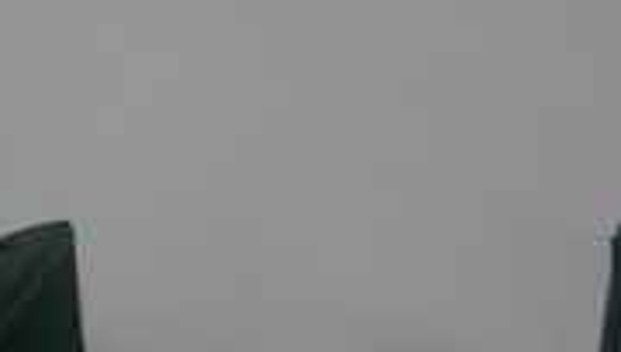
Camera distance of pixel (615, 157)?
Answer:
217 mm
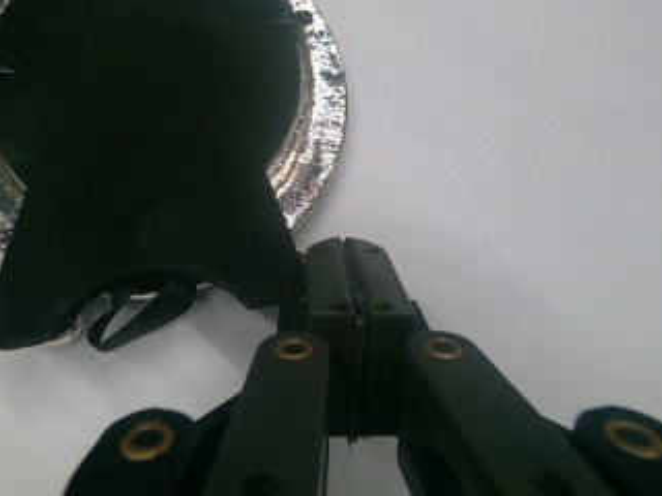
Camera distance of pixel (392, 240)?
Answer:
129 mm
